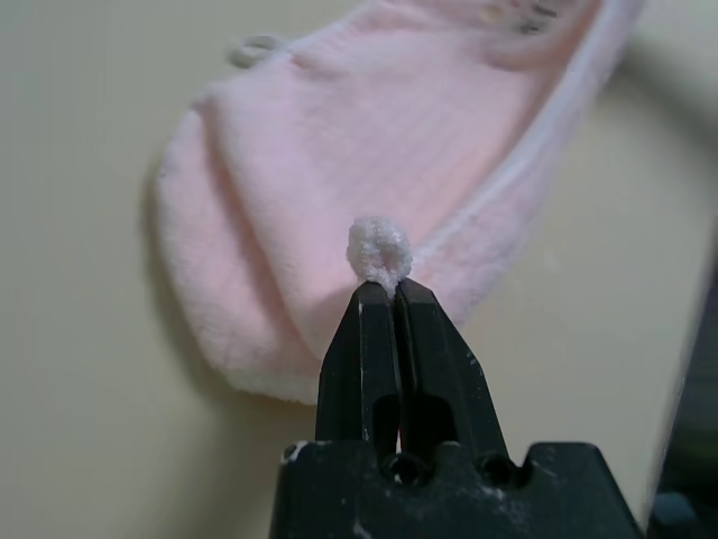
From this vantage point, how far off is the surface at [405, 192]?
a: 0.08 m
b: 0.13 m
c: 0.36 m
d: 0.22 m
d: 0.22 m
What's the straight distance from the surface at [288, 224] over to the surface at [94, 275]?
a: 0.03 m
b: 0.08 m
c: 0.05 m
b: 0.08 m
Can you tell how far the surface at [34, 228] is from the camera?
a: 0.08 m
b: 0.28 m
c: 0.19 m
d: 0.12 m
c: 0.19 m
I want to know how far the surface at [414, 494] is from the camera.
a: 0.03 m
b: 0.01 m
c: 0.02 m
d: 0.06 m
d: 0.06 m
Does the surface at [94, 275] lie beyond 0.3 m of the camera?
a: No
b: Yes
a: No
Give the depth of the surface at [223, 407] relative to the camera.
a: 0.09 m
b: 0.27 m
c: 0.16 m
c: 0.16 m
Given 0.096 m, is the surface at [564, 400] nearer the camera than that?
a: No
b: Yes
a: No
